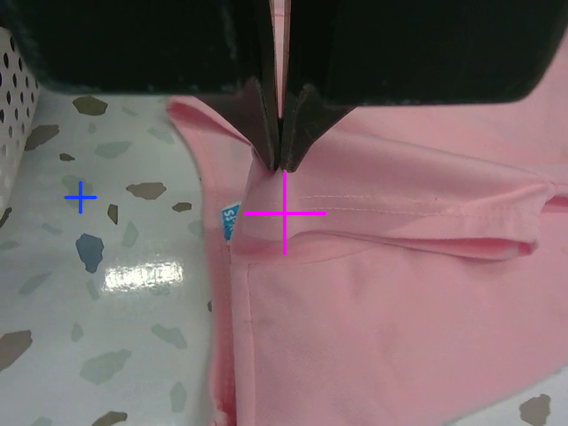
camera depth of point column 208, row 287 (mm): 177
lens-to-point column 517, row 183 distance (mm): 229
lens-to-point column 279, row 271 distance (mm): 180
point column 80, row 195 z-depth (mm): 190
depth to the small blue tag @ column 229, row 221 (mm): 194
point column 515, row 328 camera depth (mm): 192
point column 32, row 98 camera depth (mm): 204
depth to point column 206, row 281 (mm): 179
